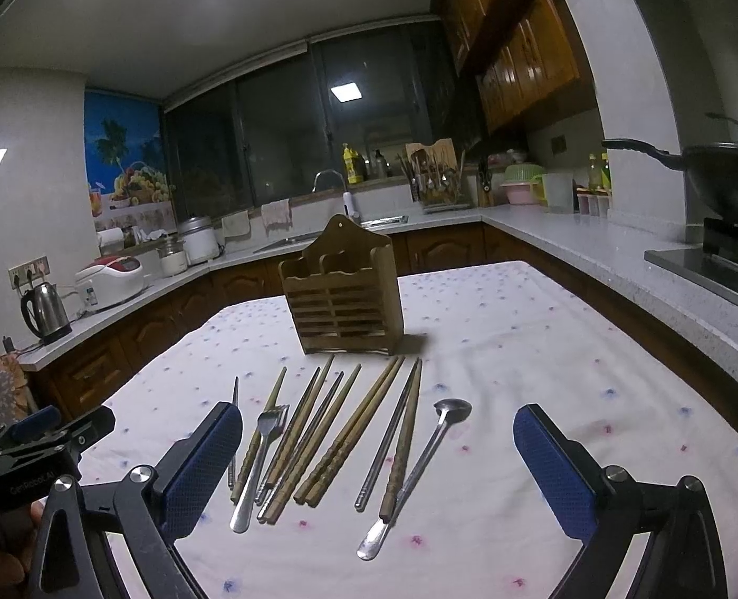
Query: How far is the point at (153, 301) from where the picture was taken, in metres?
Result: 1.190 metres.
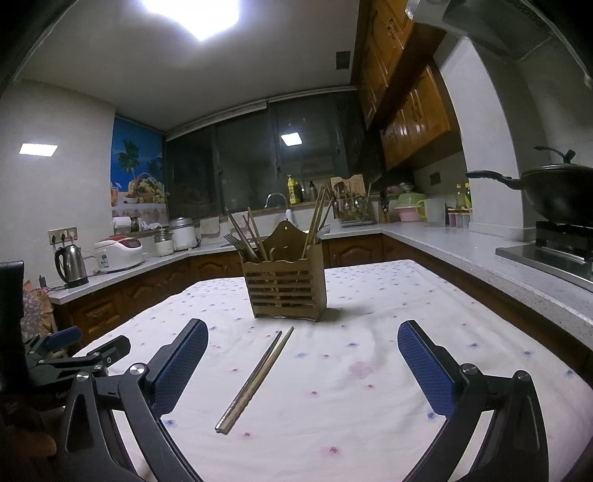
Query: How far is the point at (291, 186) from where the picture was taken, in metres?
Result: 1.931 metres.
